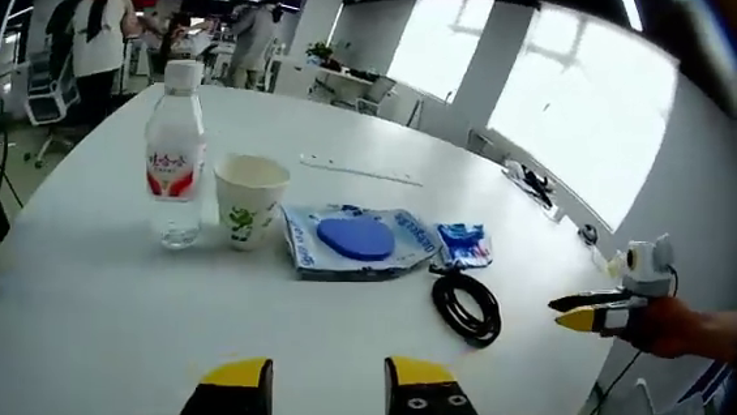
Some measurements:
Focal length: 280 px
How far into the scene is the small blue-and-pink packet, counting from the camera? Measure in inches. 16.5
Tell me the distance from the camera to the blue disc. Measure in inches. 13.2
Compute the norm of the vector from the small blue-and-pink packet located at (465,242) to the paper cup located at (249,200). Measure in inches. 13.8
